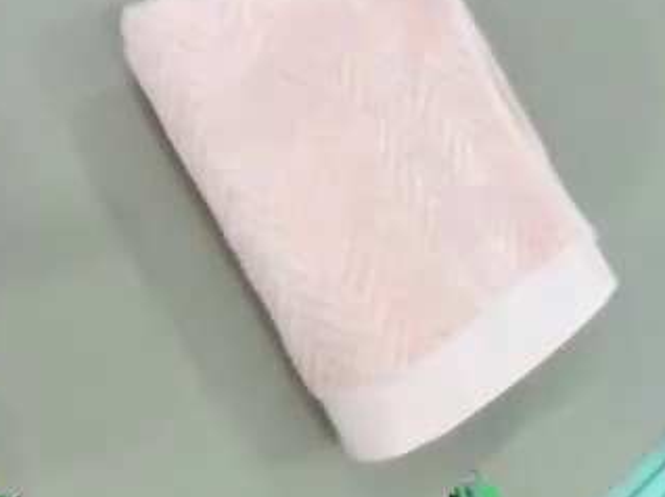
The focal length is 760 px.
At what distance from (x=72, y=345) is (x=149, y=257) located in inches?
2.40

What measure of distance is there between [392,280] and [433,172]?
0.222 ft

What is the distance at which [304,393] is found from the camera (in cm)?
40.7

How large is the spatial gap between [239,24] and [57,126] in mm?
111

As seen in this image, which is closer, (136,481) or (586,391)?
(136,481)

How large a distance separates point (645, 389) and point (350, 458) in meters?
0.244

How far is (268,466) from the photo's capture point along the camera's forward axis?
0.392 metres

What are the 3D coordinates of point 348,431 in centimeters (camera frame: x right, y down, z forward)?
(0.9, 9.1, 37.1)

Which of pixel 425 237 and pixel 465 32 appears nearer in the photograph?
pixel 425 237

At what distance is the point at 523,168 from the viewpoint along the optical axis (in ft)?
1.382

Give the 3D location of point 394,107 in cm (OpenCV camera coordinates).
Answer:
(3.3, -7.4, 39.7)

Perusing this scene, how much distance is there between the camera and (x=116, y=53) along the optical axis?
39.8cm

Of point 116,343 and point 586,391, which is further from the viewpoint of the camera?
point 586,391

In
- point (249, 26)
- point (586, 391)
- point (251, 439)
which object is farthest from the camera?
point (586, 391)

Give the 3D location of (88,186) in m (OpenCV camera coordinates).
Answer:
(-0.125, -0.033, 0.378)

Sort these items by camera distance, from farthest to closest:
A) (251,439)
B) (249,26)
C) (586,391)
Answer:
(586,391) → (251,439) → (249,26)

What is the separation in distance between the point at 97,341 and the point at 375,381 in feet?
0.459

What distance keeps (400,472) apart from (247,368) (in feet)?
0.363

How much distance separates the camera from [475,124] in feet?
1.376

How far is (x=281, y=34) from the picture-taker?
0.364 meters

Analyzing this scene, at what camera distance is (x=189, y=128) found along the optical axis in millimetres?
346

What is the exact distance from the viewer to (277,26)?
14.31 inches

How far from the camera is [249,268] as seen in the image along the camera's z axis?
36.8 cm
